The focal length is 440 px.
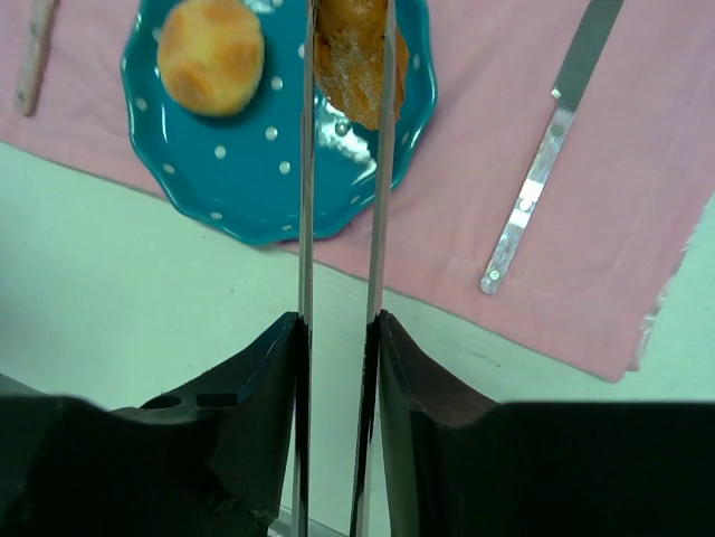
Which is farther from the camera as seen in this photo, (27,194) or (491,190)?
(27,194)

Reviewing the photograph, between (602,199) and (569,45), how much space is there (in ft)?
0.30

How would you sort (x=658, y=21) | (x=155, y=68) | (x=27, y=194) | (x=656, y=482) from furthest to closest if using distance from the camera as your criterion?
(x=27, y=194), (x=155, y=68), (x=658, y=21), (x=656, y=482)

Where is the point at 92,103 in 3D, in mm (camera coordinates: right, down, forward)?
(-185, -119, 301)

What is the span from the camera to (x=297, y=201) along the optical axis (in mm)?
279

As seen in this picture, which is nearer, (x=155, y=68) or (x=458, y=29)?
(x=458, y=29)

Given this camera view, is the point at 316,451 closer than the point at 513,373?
No

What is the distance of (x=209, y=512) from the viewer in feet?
0.21

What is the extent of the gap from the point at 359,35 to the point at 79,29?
0.24m

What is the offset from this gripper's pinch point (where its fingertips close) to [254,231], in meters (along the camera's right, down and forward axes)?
(-0.059, -0.044, 0.127)

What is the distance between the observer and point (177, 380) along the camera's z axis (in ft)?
1.04

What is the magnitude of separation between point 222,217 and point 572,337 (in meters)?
0.23

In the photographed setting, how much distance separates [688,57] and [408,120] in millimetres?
159

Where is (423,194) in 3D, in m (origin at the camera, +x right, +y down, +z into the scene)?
(0.041, -0.050, 0.272)

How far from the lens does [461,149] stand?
0.875ft

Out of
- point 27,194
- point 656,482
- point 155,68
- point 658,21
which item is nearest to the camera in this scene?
point 656,482

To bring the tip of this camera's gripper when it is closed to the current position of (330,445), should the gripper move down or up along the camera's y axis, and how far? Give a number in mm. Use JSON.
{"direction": "down", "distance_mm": 102}

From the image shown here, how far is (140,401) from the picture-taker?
32.4cm

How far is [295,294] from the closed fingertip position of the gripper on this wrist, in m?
0.15

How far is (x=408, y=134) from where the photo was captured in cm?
25.5

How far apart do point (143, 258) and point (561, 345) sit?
0.29 m

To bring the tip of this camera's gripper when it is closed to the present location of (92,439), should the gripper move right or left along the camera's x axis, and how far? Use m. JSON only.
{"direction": "left", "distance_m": 0.017}

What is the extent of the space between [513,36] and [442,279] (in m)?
0.15

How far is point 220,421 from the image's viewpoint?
62 millimetres

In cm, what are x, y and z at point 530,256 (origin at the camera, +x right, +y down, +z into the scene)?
(10.5, -1.1, 26.6)

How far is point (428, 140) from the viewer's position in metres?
0.27

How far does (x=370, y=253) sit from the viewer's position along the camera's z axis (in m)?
0.28
